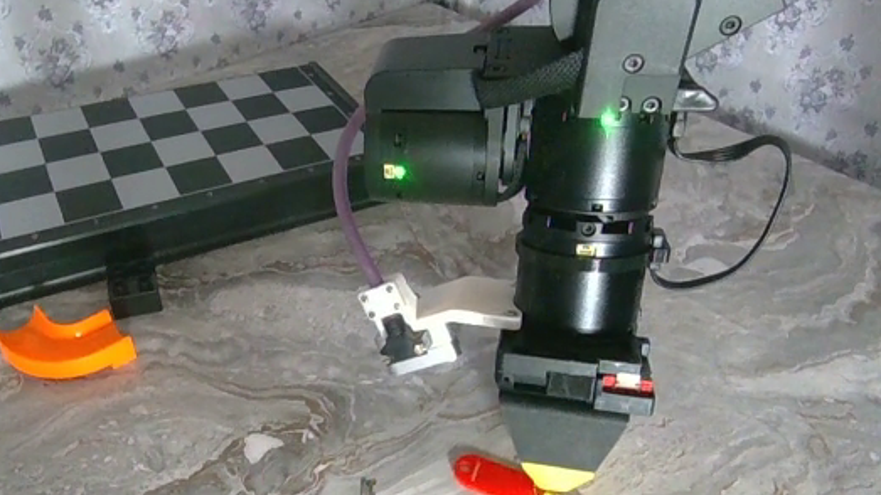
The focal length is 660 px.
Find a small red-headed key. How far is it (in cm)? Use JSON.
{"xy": [504, 482], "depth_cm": 35.0}
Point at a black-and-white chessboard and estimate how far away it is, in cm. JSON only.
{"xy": [36, 184], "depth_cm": 46.9}
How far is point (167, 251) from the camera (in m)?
0.473
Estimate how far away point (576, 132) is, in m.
0.253
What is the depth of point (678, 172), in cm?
59.0
